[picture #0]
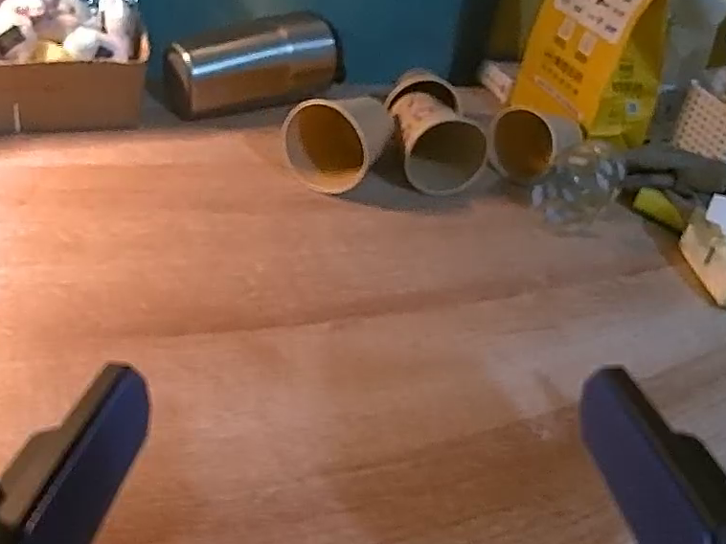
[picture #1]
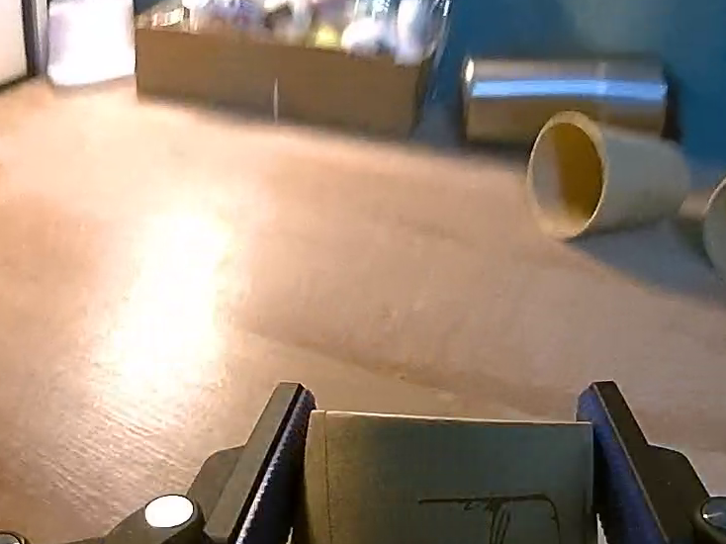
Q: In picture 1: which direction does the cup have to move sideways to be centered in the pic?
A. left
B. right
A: A
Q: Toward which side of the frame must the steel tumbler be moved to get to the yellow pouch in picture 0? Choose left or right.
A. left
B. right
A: B
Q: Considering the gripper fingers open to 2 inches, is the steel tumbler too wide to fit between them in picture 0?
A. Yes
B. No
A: A
